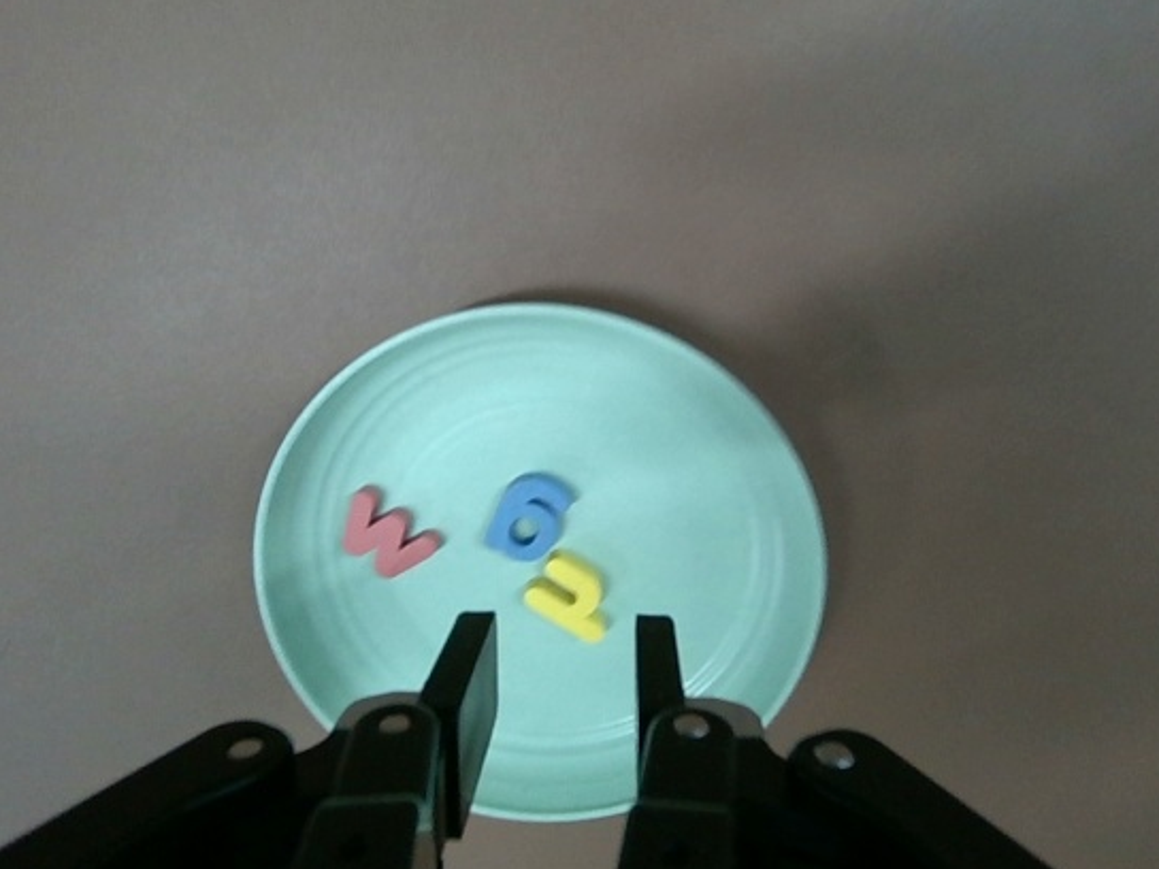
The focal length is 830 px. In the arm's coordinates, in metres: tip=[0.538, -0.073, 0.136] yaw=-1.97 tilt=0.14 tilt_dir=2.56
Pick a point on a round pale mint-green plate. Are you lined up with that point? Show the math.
Round pale mint-green plate: at (697, 525)
Going straight down, the gripper lands at: (596, 462)
Error right in the image ≈ 0.037 m
Error up in the image ≈ -0.024 m
Image right, in the arm's axes = (cos(yaw), sin(yaw)) = (cos(-1.97), sin(-1.97)) = (-0.389, -0.921)
Image up, in the arm's axes = (-sin(yaw), cos(yaw)) = (0.921, -0.389)
Move = error right × image right + error up × image up = 0.037 × (-0.389, -0.921) + (-0.024) × (0.921, -0.389) = (-0.036, -0.025) m
Goal = tip + move = (0.538, -0.073) + (-0.036, -0.025) = (0.502, -0.098) m
Length of the move = √((-0.036)² + (-0.025)²) = 0.044 m
Lined up (within 0.02 m)? 0.044 ≥ 0.02, so no
